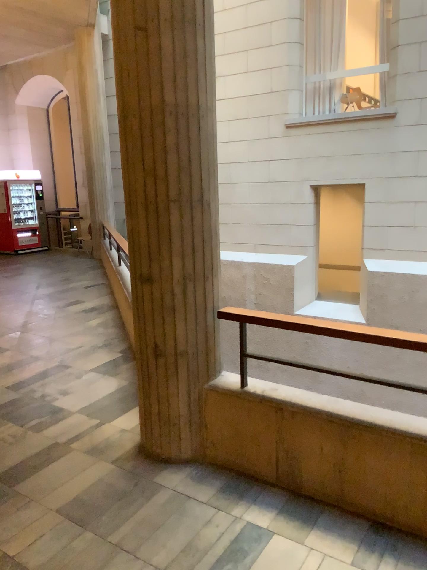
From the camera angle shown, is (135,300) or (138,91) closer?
(138,91)

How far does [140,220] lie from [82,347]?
8.65ft

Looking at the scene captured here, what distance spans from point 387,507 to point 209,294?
4.55 feet

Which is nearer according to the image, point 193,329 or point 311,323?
point 311,323

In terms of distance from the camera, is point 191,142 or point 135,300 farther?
point 135,300

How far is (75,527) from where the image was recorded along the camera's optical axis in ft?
7.46

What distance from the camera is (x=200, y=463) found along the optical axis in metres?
2.78

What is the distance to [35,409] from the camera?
11.5ft

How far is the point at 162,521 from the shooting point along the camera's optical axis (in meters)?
2.30

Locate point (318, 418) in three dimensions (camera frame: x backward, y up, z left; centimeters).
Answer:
(-237, -70, -53)

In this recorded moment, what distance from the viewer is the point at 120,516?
2342 mm

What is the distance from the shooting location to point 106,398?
3641mm

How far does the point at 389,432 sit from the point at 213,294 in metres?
1.16

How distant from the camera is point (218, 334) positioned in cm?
282

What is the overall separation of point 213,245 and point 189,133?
2.05 ft

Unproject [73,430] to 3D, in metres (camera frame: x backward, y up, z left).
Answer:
(-3.19, -1.02, 0.94)

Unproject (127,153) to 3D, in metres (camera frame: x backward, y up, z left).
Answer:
(-2.50, 0.66, 0.45)

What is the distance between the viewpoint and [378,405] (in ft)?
7.75

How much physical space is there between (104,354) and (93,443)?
1.61m

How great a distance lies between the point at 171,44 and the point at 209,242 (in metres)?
1.02

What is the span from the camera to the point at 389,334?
7.00 ft
